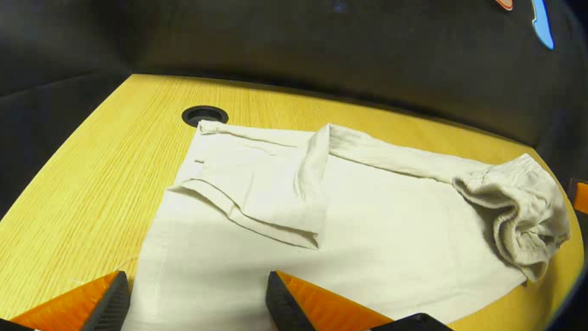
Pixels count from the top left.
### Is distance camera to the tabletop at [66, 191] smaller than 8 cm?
no

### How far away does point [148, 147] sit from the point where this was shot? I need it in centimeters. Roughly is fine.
24 cm

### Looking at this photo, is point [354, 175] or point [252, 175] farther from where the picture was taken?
point [354, 175]

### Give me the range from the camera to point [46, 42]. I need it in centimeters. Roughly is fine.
21 cm

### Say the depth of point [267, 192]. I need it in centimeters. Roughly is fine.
22 cm

